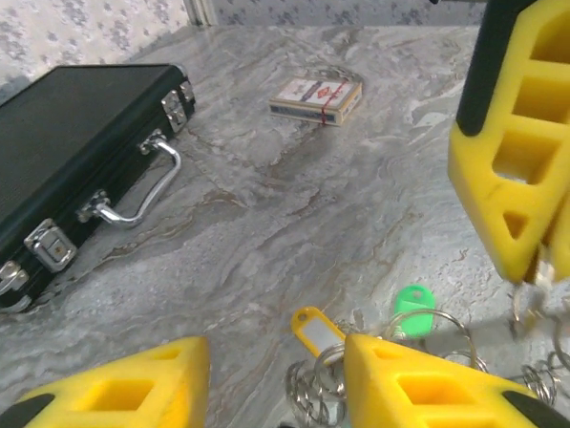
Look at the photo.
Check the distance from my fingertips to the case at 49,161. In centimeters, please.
30.5 centimeters
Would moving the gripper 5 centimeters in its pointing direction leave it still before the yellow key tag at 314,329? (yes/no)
Yes
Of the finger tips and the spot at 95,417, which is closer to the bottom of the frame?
The spot at 95,417
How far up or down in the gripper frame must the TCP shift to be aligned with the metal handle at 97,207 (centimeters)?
Down: 6.1 centimeters
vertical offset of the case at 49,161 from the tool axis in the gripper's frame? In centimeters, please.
Down: 2.4 centimeters
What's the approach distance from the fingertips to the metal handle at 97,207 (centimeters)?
22.2 centimeters
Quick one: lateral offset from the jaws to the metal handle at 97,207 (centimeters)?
Left: 15.1 centimeters
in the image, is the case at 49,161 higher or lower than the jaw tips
Higher
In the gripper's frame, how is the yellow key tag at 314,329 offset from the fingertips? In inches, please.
Right: 1.0 inches, down: 3.8 inches, forward: 4.5 inches
